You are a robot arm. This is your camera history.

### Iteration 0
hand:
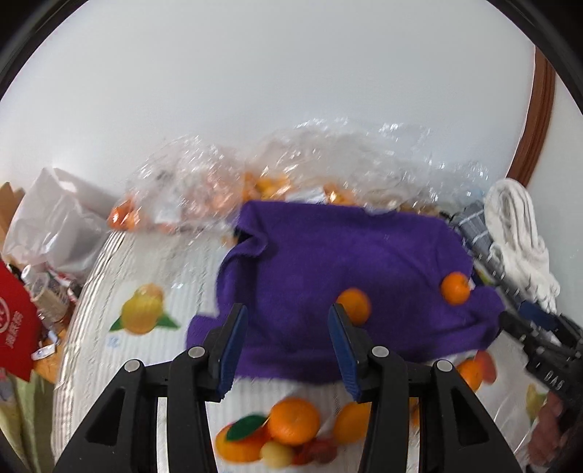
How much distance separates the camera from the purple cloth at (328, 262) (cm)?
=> Roughly 27 cm
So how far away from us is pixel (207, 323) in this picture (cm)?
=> Roughly 16 cm
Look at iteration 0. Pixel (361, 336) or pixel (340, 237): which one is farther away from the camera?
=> Pixel (340, 237)

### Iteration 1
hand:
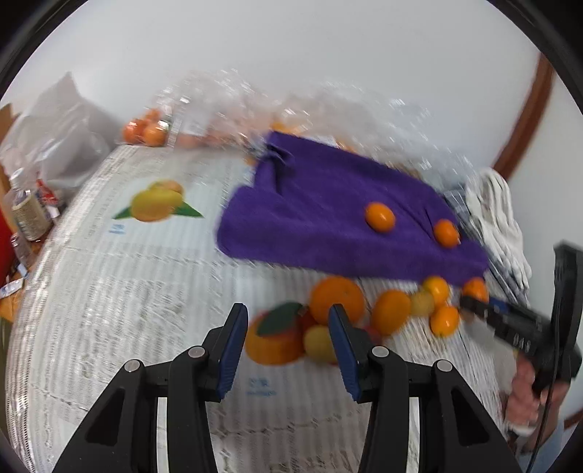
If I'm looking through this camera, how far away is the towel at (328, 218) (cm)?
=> Roughly 23 cm
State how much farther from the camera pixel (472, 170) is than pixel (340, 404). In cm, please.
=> Roughly 26 cm
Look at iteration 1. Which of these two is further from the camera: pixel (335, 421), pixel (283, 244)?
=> Pixel (283, 244)

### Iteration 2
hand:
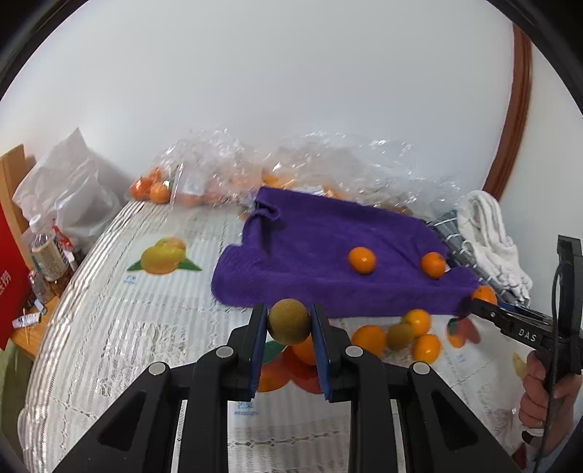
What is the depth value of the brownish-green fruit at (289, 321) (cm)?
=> Roughly 11 cm
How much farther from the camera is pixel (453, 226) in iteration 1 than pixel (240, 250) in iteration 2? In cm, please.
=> 6 cm

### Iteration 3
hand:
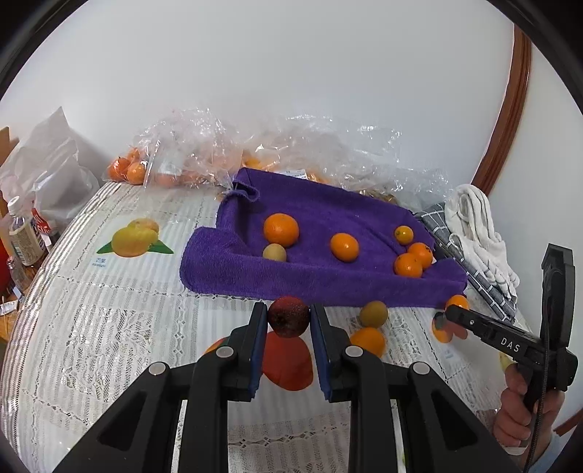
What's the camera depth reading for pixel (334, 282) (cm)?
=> Roughly 19 cm
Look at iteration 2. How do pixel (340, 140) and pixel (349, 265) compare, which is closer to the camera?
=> Pixel (349, 265)
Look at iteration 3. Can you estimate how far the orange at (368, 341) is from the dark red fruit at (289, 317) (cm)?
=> Roughly 9 cm

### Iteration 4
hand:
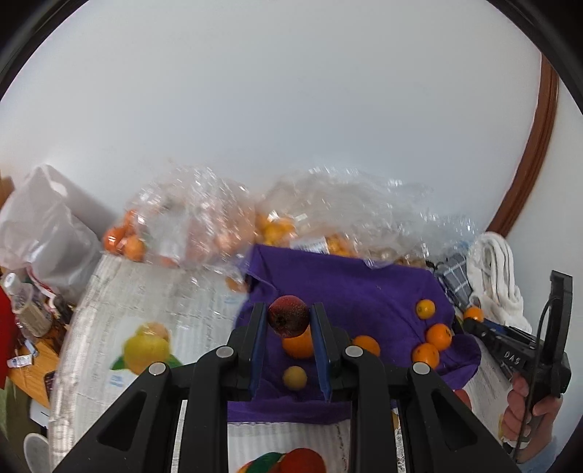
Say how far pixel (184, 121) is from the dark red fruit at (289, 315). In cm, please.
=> Roughly 33 cm
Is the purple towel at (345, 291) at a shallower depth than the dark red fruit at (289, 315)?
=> No
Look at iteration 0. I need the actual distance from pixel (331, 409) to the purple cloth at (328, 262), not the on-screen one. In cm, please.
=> Roughly 17 cm
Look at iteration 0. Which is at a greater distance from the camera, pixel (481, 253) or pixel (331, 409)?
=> Pixel (481, 253)
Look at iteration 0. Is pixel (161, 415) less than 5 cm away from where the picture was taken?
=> No
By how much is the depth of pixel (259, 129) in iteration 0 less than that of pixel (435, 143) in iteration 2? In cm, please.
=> 11 cm
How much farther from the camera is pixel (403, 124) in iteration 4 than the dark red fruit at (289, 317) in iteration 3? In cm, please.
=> 20 cm
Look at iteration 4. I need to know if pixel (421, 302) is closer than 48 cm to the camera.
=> Yes
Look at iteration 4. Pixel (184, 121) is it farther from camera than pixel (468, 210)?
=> No
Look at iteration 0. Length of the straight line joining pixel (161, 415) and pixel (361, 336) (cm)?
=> Roughly 18 cm
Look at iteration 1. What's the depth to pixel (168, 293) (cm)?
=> Roughly 14 cm
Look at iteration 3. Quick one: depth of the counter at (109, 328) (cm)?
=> Roughly 13 cm
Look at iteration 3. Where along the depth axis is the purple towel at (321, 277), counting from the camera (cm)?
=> Roughly 19 cm
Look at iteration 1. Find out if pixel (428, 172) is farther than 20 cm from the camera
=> Yes
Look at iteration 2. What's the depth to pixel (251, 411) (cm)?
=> Roughly 13 cm
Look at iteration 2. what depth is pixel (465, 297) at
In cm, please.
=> Roughly 24 cm
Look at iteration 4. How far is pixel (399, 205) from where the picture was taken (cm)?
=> Roughly 36 cm
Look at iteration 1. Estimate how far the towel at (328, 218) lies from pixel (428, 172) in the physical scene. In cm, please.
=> Roughly 36 cm
